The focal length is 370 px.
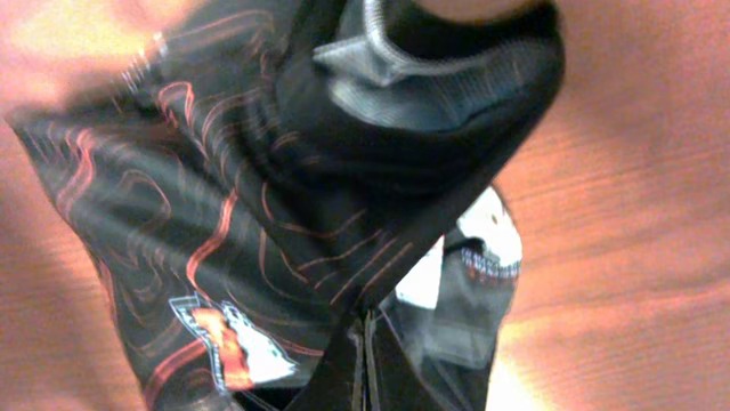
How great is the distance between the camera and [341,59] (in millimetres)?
209

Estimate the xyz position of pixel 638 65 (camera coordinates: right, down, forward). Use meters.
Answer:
(0.150, -0.075, 0.198)

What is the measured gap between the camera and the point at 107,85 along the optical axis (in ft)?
0.71

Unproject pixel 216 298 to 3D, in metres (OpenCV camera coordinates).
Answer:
(-0.081, 0.053, 0.204)

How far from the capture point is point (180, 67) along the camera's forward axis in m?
0.21

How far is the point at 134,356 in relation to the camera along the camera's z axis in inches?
8.62

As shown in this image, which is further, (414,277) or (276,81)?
(276,81)

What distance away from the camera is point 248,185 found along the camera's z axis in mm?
207

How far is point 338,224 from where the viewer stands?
0.21 metres

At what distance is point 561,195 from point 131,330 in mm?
260

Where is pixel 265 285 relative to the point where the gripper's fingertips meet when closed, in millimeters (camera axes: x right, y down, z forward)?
(-53, 10, 108)

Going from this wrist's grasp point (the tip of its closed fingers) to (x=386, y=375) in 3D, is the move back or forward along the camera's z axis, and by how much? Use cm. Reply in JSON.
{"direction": "back", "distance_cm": 3.2}

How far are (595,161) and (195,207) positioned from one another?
22.6 cm

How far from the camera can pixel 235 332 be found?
0.20 meters

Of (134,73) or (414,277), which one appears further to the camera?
(134,73)

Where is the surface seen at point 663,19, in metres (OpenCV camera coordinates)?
(0.161, -0.098, 0.196)

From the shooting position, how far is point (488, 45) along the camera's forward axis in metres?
0.20

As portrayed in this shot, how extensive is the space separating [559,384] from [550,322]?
37 millimetres

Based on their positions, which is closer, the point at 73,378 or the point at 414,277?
the point at 414,277

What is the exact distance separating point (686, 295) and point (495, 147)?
13.4 centimetres

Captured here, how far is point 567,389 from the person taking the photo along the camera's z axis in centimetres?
21.1

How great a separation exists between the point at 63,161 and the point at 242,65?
118 mm

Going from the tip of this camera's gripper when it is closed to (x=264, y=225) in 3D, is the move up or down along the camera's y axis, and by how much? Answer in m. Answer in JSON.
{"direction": "up", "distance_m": 0.023}

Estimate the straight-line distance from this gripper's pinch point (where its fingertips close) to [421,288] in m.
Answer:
0.10

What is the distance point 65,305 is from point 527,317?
0.907ft
